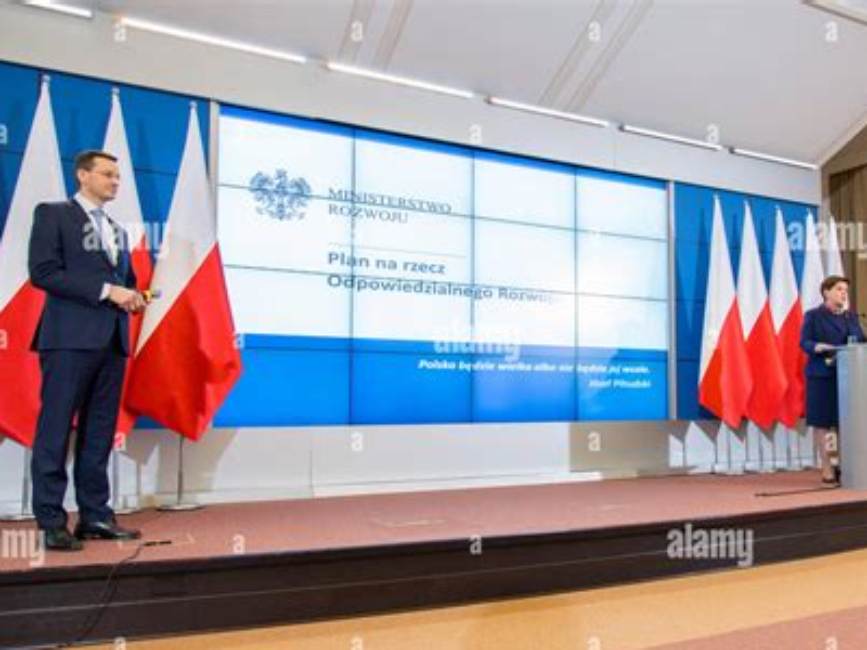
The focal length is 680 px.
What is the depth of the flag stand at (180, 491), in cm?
339.3
